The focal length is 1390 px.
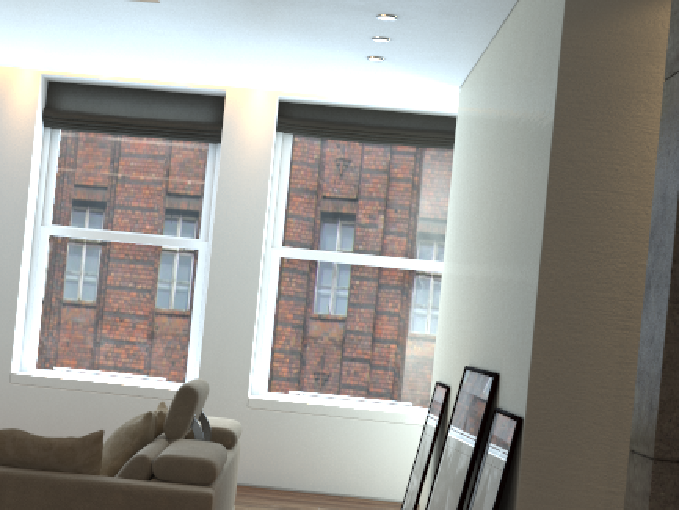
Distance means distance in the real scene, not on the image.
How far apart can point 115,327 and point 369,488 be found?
2.36m

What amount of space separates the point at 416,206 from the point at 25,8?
3.88m

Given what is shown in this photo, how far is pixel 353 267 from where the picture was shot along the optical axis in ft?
36.0

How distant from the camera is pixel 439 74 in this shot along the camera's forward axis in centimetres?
929

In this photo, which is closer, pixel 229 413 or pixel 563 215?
pixel 563 215

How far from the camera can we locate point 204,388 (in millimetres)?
6795

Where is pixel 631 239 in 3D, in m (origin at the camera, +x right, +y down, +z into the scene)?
(1.16, -0.06, 5.67)

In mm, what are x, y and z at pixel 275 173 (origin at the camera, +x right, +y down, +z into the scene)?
(-511, -642, 10992)

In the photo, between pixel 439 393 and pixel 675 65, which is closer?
pixel 675 65

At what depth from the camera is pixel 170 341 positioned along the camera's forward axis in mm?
10913

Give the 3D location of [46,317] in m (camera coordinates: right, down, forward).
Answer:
(-2.33, 0.50, 10.89)

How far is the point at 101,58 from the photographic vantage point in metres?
9.76

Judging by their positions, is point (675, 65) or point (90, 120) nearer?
point (675, 65)

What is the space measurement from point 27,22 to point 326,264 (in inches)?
131

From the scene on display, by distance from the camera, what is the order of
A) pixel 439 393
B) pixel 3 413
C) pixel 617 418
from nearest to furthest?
pixel 617 418 → pixel 439 393 → pixel 3 413

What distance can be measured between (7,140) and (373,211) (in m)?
2.92

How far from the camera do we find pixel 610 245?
18.6ft

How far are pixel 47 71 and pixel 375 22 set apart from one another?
3.69m

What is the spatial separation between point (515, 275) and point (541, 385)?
0.79 metres

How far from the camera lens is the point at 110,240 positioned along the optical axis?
1094cm

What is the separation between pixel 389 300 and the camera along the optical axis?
10971mm

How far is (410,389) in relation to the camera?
10943mm

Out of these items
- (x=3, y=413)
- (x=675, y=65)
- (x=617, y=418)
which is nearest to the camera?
(x=675, y=65)
